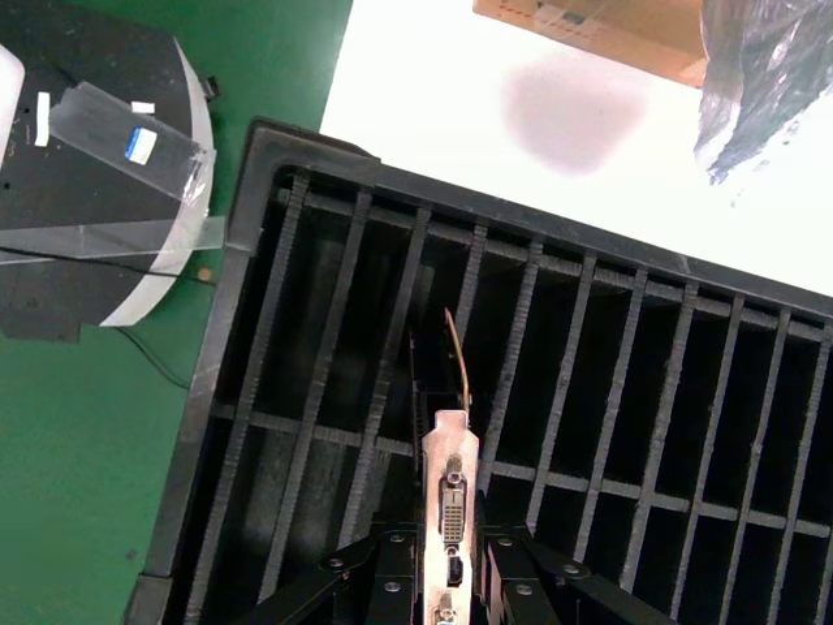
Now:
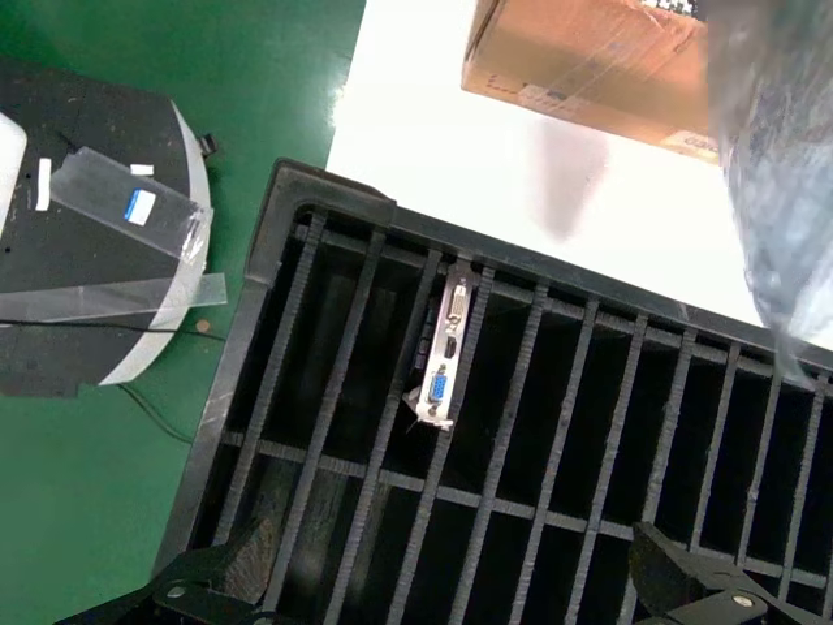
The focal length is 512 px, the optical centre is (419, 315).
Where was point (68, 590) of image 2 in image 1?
[72, 529]
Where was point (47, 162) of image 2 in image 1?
[46, 96]
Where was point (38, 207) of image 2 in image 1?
[37, 143]
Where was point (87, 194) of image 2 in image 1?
[87, 131]
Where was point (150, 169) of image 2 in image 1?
[151, 108]
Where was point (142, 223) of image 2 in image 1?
[143, 162]
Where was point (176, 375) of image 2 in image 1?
[178, 323]
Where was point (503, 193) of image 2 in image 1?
[512, 123]
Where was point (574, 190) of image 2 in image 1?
[587, 124]
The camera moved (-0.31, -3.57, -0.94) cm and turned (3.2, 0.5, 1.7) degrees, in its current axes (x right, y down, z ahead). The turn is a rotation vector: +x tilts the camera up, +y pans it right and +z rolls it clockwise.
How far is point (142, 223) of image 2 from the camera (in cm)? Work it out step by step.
Same point in image 1: (143, 162)
Lens distortion: small
Without the rotation = (143, 162) rotated by (-3.2, -0.5, -1.7) degrees = (137, 200)
Disparity in y = 200 - 223 = -23 px
Pixels from centre = 200 - 315 = -115 px
Depth = (focal length * move down - pixels from centre * move ahead) / disparity = (512 * (-3.57) - (-115) * (-0.94)) / (-23) = (-1827.84 - 108.1) / (-23) = -1935.94 / (-23) = 84.2 cm
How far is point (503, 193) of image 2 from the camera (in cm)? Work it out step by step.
Same point in image 1: (512, 123)
Lens distortion: small
Without the rotation = (512, 123) rotated by (-3.2, -0.5, -1.7) degrees = (500, 153)
Disparity in y = 153 - 193 = -40 px
Pixels from centre = 153 - 315 = -162 px
Depth = (focal length * move down - pixels from centre * move ahead) / disparity = (512 * (-3.57) - (-162) * (-0.94)) / (-40) = (-1827.84 - 152.28) / (-40) = -1980.12 / (-40) = 49.5 cm
